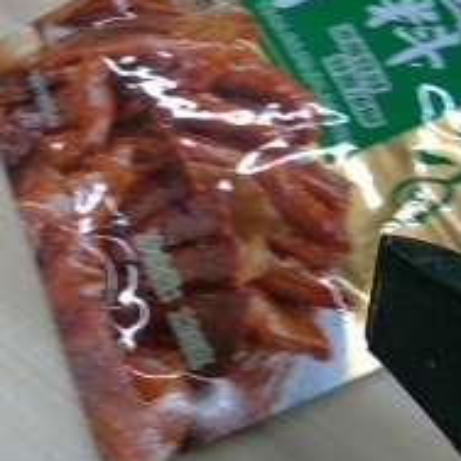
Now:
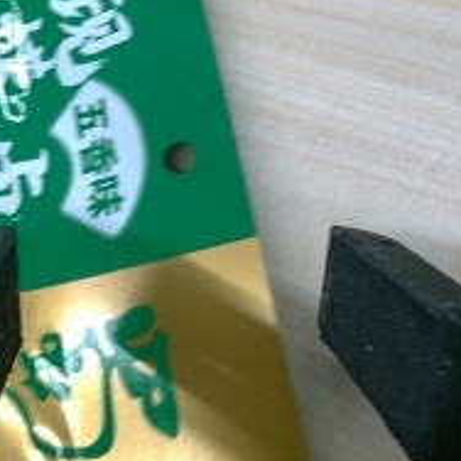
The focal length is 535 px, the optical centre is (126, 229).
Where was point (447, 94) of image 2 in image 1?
out of view
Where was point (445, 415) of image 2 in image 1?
on the gripper
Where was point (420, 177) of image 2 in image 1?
out of view
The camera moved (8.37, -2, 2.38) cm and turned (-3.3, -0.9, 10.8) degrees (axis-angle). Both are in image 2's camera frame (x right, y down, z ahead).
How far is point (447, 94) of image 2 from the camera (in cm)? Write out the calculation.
In image 1: out of view, so can't triangulate
Depth ≈ 12.3 cm
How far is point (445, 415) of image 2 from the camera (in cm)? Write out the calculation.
In image 1: it moves with the camera, so can't triangulate
Depth ≈ 6.8 cm
